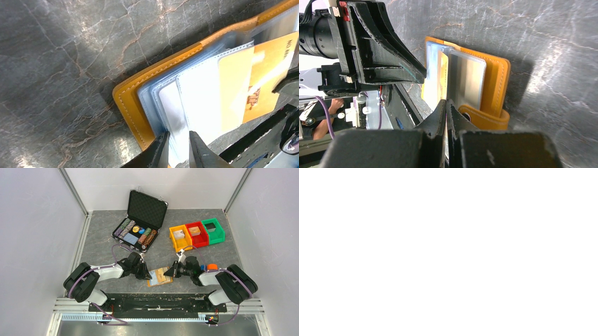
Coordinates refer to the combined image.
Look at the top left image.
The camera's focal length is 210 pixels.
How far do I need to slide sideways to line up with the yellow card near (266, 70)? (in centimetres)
It's 6.2 centimetres to the right.

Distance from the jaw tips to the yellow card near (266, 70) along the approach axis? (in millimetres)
Looks like 33 millimetres.

